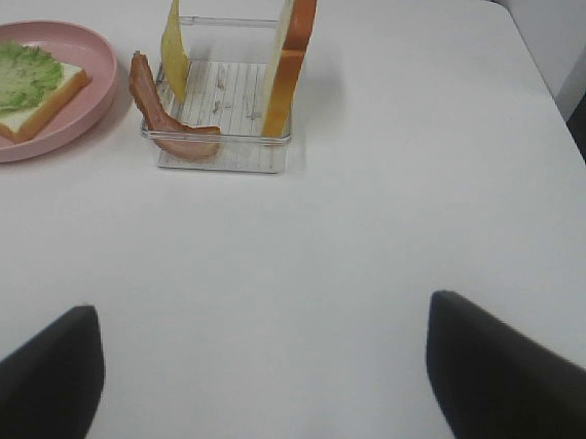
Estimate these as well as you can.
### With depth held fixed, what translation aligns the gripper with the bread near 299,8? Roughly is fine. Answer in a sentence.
Move the gripper 4 cm right and 7 cm up.

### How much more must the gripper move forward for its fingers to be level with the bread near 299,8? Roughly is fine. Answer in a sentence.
That'd be 35 cm.

